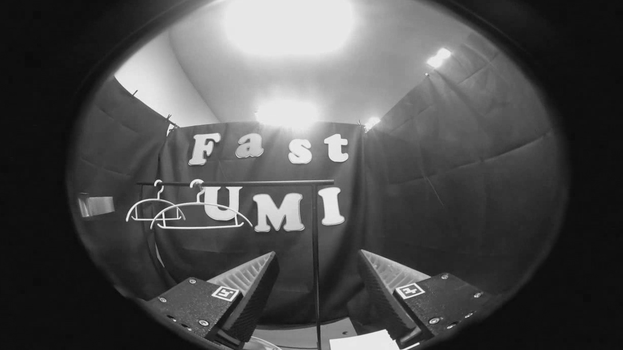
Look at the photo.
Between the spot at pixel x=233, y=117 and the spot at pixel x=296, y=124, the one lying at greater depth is the spot at pixel x=233, y=117.
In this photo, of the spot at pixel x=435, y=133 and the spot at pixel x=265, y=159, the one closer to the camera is the spot at pixel x=435, y=133.
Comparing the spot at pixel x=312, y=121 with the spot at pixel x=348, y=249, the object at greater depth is the spot at pixel x=312, y=121.
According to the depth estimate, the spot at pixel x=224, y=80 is 192 centimetres from the camera.
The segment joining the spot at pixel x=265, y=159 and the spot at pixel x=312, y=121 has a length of 56 centimetres.
